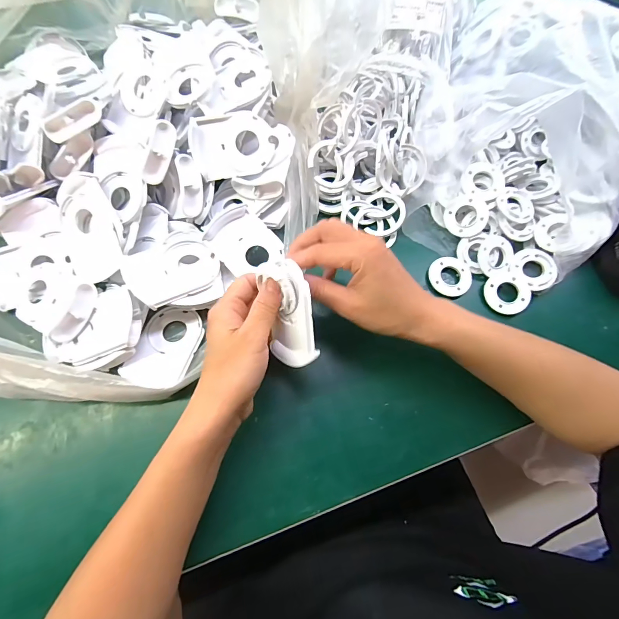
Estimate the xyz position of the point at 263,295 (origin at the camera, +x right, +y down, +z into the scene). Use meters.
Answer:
(-0.037, -0.011, 0.275)

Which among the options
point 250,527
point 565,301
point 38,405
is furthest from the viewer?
point 565,301

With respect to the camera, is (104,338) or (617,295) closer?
(104,338)

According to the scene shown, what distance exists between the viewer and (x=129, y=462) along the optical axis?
30.0 cm

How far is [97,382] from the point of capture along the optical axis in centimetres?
29.0

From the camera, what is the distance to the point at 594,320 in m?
0.367

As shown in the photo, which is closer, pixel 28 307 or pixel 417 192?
pixel 28 307

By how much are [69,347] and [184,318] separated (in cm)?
10.3

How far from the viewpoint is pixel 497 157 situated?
1.328 ft

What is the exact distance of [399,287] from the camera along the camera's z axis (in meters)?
0.265

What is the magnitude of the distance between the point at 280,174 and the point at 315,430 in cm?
25.7

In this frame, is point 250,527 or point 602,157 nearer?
point 250,527

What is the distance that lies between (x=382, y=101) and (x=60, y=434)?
0.478 meters

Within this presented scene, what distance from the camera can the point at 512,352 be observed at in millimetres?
280

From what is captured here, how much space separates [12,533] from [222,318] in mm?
248

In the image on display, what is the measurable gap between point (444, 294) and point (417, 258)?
54mm

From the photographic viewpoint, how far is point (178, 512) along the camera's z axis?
0.244 metres

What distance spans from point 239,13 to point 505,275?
0.437 m

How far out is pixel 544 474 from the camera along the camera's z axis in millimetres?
898

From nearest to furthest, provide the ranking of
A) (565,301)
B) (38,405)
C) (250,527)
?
(250,527)
(38,405)
(565,301)

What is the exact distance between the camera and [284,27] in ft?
1.121

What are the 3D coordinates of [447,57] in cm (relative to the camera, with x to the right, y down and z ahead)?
(16.2, -29.6, 40.7)

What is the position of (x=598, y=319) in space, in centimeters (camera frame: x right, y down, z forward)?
(30.7, 1.0, 36.6)
